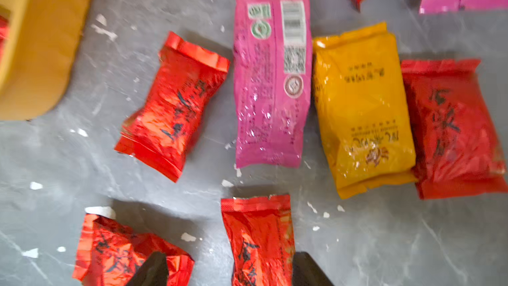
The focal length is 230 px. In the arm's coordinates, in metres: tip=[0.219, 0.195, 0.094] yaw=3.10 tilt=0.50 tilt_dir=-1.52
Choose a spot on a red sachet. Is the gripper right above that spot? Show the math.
Red sachet: at (258, 239)
Where the gripper would land: (231, 210)
Offset right in the picture ≈ 0.021 m
Offset up in the picture ≈ -0.017 m
Picture right, in the arm's axes = (cos(yaw), sin(yaw)) = (cos(3.10), sin(3.10)) = (-0.999, 0.042)
Picture up, in the arm's axes = (-sin(yaw), cos(yaw)) = (-0.042, -0.999)
Move = offset right × picture right + offset up × picture up = 0.021 × (-0.999, 0.042) + (-0.017) × (-0.042, -0.999) = (-0.020, 0.018) m
Goal = tip + move = (0.219, 0.195) + (-0.020, 0.018) = (0.199, 0.213) m
Length of the move = √((-0.020)² + 0.018²) = 0.027 m
Lined up (within 0.02 m)? 0.027 ≥ 0.02, so no
